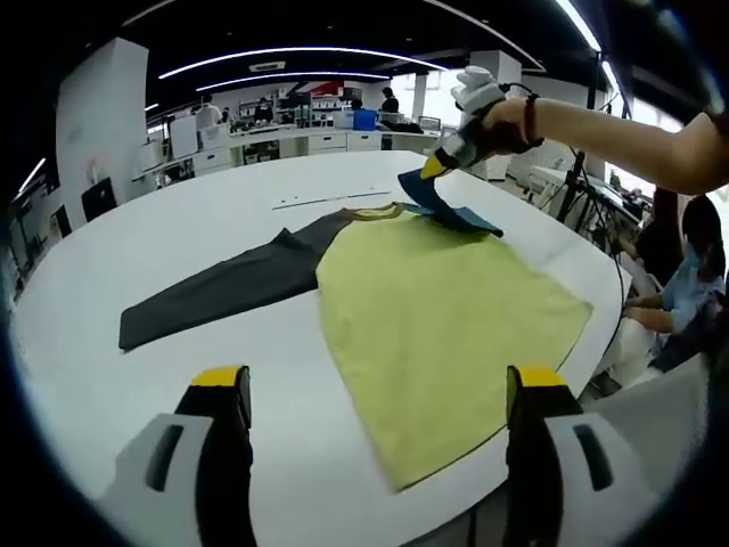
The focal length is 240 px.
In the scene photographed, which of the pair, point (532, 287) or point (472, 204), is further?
point (472, 204)

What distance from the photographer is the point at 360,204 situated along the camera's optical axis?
52.4 centimetres

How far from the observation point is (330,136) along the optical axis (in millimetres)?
2128

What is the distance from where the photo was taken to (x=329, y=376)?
19.9cm

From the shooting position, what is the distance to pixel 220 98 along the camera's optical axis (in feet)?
13.151

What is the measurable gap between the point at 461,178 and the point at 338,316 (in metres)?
0.734

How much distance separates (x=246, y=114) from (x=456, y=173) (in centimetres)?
606.8

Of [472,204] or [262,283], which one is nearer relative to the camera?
[262,283]

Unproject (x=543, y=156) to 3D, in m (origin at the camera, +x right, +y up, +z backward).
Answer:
(3.235, 2.141, -3.410)

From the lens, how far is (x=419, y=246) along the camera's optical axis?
37.5 centimetres

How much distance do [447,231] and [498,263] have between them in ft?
0.360

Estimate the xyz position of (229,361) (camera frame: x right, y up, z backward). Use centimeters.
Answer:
(-14.5, -9.3, -19.4)

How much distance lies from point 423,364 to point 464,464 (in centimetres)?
10.5

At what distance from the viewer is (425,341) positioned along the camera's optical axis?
233mm

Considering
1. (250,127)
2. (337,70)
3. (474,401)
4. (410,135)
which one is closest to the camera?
(474,401)

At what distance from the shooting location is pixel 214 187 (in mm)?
648

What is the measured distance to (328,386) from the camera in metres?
0.190

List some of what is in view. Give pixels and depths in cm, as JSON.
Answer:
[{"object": "yellow garment", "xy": [443, 307], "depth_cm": 27.3}, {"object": "white table", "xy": [171, 239], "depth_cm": 37.0}]
